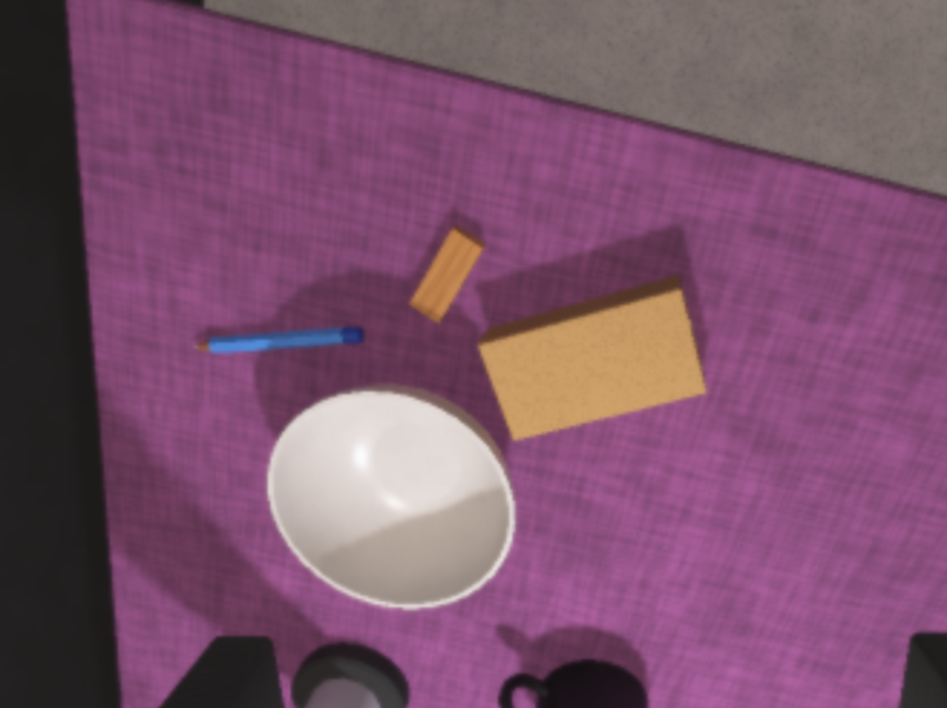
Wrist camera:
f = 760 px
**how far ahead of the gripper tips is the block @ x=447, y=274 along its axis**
about 336 mm

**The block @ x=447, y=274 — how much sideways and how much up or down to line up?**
left 79 mm and up 26 mm

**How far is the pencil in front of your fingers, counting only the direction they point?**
about 352 mm

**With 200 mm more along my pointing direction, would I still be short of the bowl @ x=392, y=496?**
yes

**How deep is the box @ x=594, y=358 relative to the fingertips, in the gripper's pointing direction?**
about 314 mm

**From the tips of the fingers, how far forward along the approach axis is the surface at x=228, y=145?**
about 349 mm

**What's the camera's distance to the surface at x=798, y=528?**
about 505 mm

